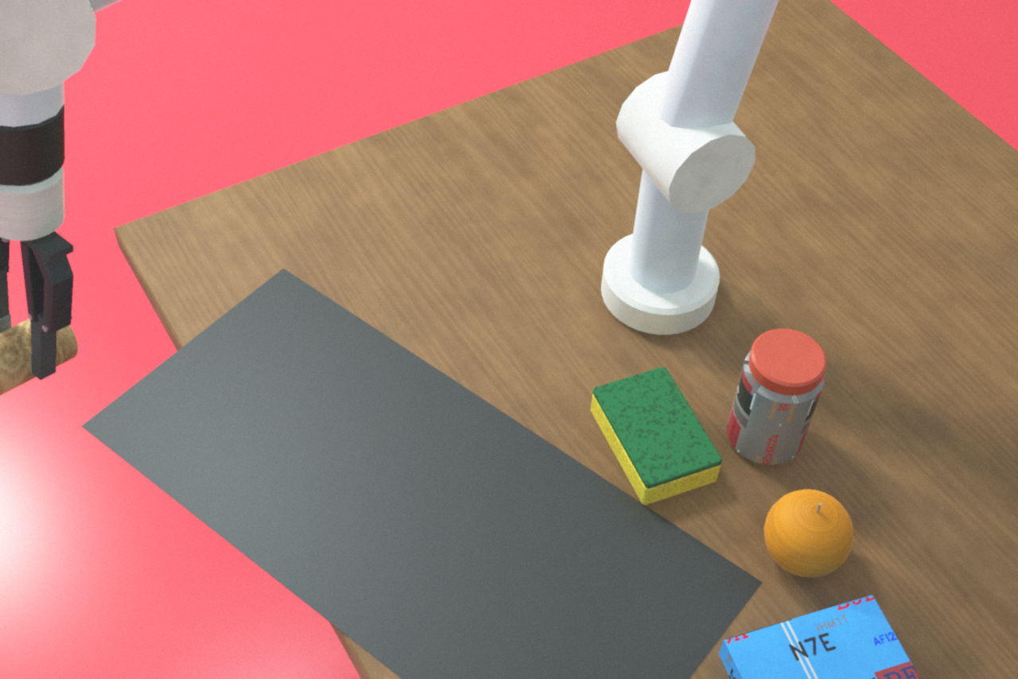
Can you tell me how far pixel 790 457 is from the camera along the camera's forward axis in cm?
106.4

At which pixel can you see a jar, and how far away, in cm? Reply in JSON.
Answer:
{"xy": [776, 396], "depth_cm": 100.0}

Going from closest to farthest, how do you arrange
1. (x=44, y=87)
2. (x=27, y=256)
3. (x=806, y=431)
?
(x=44, y=87)
(x=27, y=256)
(x=806, y=431)

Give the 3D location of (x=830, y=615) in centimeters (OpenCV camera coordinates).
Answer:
(23.9, 20.5, 95.3)

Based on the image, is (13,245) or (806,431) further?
(13,245)

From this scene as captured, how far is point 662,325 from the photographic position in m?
1.144

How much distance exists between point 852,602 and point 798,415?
0.490ft

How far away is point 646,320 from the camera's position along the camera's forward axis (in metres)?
1.143

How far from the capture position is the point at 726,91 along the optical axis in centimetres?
98.0

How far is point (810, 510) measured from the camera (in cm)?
96.8

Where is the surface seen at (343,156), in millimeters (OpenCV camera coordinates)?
(-168, -186, 1300)

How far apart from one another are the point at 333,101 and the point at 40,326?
162.1cm

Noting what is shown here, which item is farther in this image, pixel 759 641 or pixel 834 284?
pixel 834 284

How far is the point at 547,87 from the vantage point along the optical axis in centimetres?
138.0

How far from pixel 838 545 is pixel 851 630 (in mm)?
62

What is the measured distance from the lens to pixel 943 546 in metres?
1.024

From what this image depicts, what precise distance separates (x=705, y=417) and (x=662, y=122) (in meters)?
0.258

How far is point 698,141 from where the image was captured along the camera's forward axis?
99.5 cm
